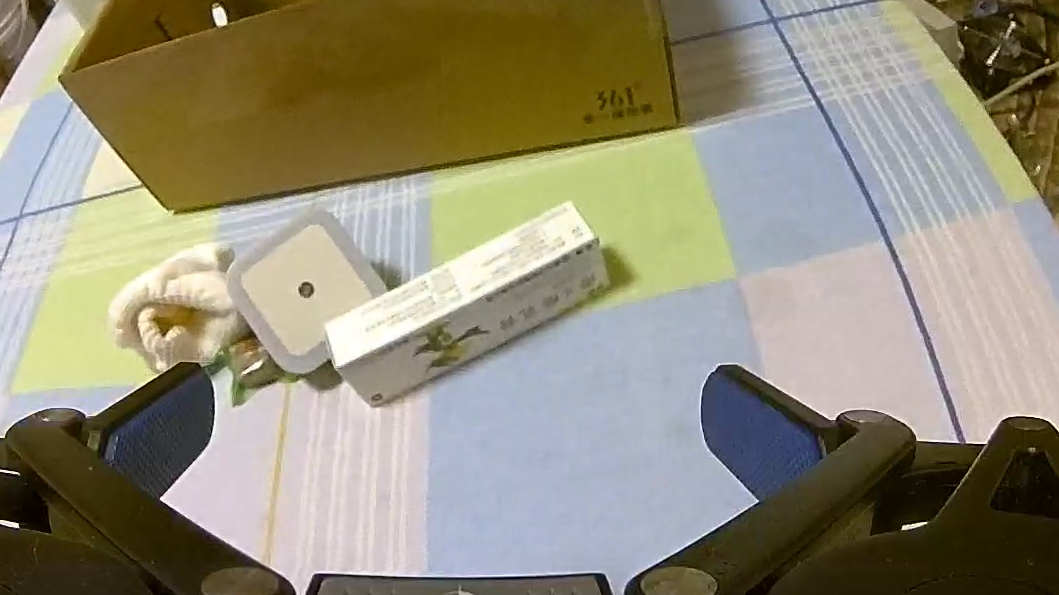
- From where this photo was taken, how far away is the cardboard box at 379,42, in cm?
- 35.8 centimetres
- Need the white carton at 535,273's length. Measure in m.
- 0.126 metres
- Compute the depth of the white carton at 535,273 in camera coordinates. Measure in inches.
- 12.4 inches
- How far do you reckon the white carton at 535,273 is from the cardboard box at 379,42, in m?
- 0.135 metres
